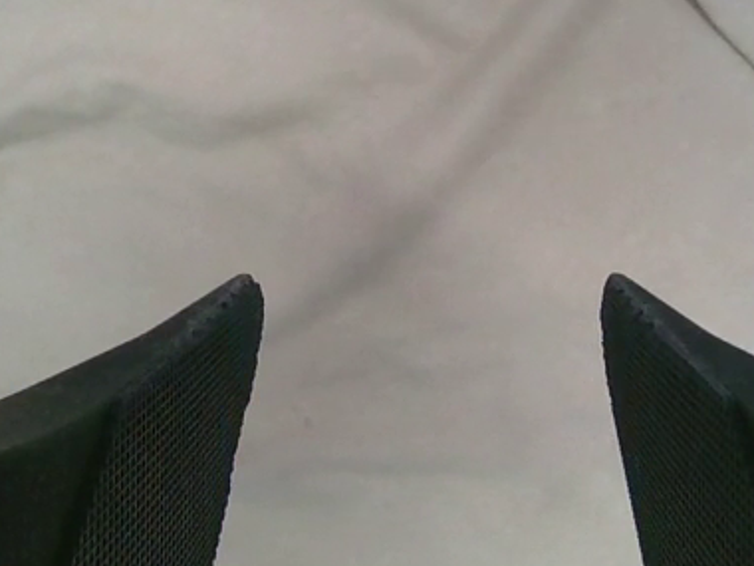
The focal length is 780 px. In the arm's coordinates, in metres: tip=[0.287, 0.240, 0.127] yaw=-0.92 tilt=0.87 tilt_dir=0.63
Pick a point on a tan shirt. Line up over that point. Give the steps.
Tan shirt: pixel (435, 4)
Going straight down, the gripper lands at: (424, 246)
Error right in the image ~ 0.004 m
Error up in the image ~ 0.080 m
Image right, in the arm's axes = (cos(yaw), sin(yaw)) = (cos(-0.92), sin(-0.92)) = (0.606, -0.796)
Image up, in the arm's axes = (-sin(yaw), cos(yaw)) = (0.796, 0.606)
Move = error right * image right + error up * image up = 0.004 * (0.606, -0.796) + 0.080 * (0.796, 0.606) = (0.066, 0.045) m
Goal = tip + move = (0.287, 0.240) + (0.066, 0.045) = (0.353, 0.285) m
Length of the move = sqrt(0.066**2 + 0.045**2) = 0.080 m
Lined up before moving (within 0.02 m)? 0.080 >= 0.02, so no
